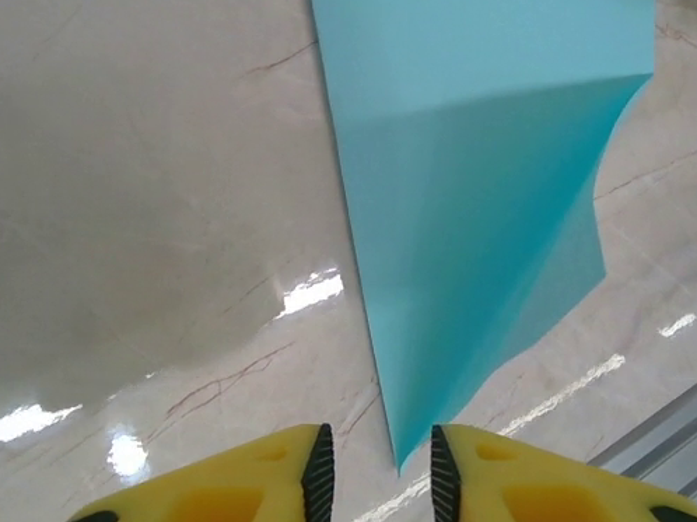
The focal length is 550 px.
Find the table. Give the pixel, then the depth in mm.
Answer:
(105,186), 111 mm

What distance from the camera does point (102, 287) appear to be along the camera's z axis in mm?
115

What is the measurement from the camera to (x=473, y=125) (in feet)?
0.464

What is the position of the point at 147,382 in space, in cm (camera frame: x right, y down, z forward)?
(-4.4, 2.7, 12.3)

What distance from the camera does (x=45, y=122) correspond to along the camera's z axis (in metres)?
0.104

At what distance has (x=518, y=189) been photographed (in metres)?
0.153

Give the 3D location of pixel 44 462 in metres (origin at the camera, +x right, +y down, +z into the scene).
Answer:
(-0.063, 0.042, 0.119)

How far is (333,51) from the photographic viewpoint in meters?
0.122

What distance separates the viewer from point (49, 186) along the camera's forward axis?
0.107m

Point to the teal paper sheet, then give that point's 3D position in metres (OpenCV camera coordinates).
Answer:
(484,118), at (0.036, -0.038, 0.142)

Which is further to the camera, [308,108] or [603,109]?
[603,109]

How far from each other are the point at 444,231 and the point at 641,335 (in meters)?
0.096

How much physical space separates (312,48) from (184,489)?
92mm

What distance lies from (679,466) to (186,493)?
0.223 m

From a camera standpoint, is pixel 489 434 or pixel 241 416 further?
pixel 241 416

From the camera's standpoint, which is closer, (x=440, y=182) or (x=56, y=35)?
(x=56, y=35)

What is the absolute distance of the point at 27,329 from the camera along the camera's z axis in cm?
11.1

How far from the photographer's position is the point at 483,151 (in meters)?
0.145

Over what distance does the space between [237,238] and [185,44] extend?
1.64 inches
